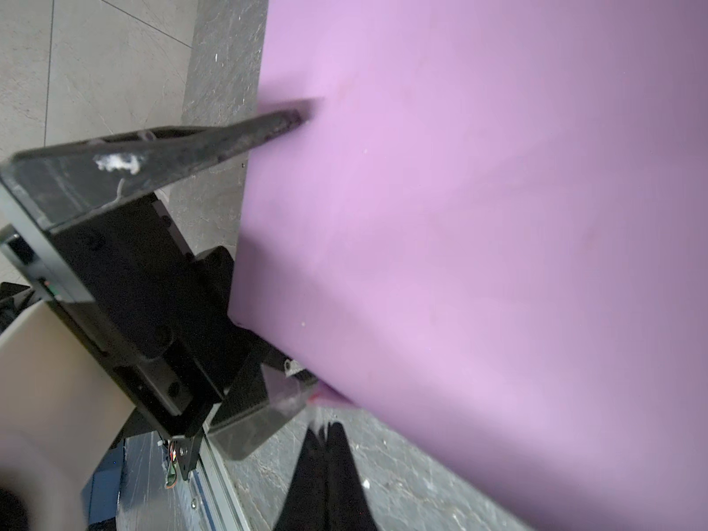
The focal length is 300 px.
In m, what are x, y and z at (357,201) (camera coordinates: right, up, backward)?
(0.000, 0.014, -0.068)

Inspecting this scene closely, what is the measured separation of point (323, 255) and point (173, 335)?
8.0cm

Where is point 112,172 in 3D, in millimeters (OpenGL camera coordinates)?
(-69, 25, -79)

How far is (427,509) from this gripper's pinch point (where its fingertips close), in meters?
0.079

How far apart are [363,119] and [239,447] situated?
0.399 ft

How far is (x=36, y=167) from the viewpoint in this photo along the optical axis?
0.247ft

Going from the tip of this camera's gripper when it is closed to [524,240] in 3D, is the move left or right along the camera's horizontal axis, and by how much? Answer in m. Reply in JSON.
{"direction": "right", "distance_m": 0.034}

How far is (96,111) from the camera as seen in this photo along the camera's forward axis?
1.556ft

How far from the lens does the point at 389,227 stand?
0.201 feet

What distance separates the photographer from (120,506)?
0.651 m

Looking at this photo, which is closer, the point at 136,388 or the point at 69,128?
the point at 136,388

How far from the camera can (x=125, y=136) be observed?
3.52 inches

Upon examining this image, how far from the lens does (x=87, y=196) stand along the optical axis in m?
0.080

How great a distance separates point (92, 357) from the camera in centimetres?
10.5

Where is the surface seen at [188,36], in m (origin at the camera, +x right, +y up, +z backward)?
(-0.311, 0.402, -0.530)

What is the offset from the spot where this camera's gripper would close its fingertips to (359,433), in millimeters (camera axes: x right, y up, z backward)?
(12, -37, -73)

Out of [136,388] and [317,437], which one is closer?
[317,437]

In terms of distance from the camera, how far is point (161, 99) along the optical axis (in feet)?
1.737

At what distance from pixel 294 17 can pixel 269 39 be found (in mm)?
15

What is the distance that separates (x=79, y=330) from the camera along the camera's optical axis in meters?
0.100

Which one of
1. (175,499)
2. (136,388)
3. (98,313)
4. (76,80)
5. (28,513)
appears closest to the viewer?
(28,513)

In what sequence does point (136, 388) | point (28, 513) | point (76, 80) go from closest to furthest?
point (28, 513), point (136, 388), point (76, 80)

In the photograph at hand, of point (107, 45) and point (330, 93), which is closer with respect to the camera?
point (330, 93)

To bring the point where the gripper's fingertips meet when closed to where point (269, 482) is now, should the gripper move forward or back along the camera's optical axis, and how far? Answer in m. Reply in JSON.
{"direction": "forward", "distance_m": 0.131}

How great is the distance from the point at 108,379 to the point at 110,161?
0.263 feet

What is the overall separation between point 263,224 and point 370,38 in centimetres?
5.7

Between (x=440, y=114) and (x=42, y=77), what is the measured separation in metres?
0.667
